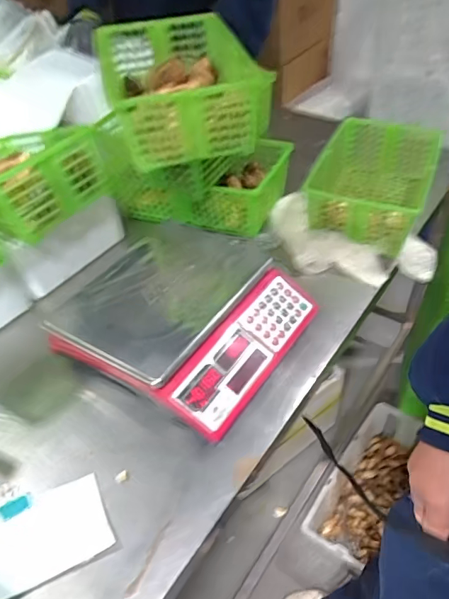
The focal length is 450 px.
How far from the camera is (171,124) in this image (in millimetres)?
696

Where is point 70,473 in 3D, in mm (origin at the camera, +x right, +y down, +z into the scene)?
(-211, 244, 609)

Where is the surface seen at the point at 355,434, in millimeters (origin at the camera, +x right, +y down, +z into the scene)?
(378, 392, 1206)

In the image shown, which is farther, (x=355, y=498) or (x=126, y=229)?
(x=355, y=498)

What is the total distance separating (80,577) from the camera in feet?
1.646

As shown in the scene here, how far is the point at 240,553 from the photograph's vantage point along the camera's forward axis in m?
1.157

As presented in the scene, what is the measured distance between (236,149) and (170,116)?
0.106 m

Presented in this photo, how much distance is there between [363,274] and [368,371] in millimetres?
894

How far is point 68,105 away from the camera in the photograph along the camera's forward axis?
48.97 inches

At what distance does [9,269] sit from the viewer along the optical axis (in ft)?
2.649

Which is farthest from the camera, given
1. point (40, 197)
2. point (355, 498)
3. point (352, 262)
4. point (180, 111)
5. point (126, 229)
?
point (355, 498)

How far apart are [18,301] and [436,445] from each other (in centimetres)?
73.4

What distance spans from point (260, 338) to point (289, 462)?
77.1 cm

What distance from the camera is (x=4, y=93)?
1.278 m

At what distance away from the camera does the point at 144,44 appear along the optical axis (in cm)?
89.9

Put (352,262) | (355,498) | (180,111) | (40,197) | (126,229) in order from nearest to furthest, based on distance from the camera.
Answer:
(180,111) < (40,197) < (352,262) < (126,229) < (355,498)

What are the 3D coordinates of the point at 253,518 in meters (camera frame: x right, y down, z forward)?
(0.086, 0.652, 1.226)

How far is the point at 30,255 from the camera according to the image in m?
0.829

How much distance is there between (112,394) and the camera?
0.704m

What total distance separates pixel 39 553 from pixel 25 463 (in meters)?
0.135

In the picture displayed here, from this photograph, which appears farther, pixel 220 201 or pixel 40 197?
pixel 220 201

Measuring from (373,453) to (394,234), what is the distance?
784 millimetres
